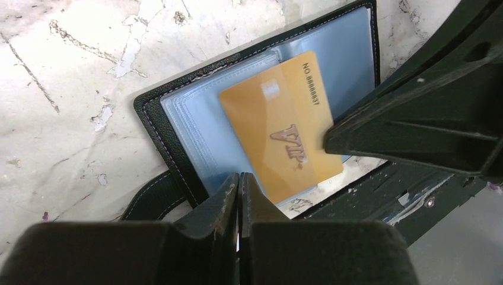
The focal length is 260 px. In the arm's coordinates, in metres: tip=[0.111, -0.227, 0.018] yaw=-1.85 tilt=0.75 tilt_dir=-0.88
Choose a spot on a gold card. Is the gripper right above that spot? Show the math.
Gold card: pixel (276, 108)
Going straight down, the gripper lands at: (235, 172)
Error right in the image ~ 0.020 m
Error up in the image ~ 0.039 m
Image right, in the arm's axes = (cos(yaw), sin(yaw)) = (cos(-1.85), sin(-1.85)) = (-0.276, -0.961)
Image up, in the arm's axes = (-sin(yaw), cos(yaw)) = (0.961, -0.276)
Move = error right * image right + error up * image up = 0.020 * (-0.276, -0.961) + 0.039 * (0.961, -0.276) = (0.032, -0.030) m
Goal = tip + move = (0.111, -0.227) + (0.032, -0.030) = (0.143, -0.257) m
Distance to move = sqrt(0.032**2 + (-0.030)**2) = 0.044 m
Lined up (within 0.02 m)? 0.044 >= 0.02, so no
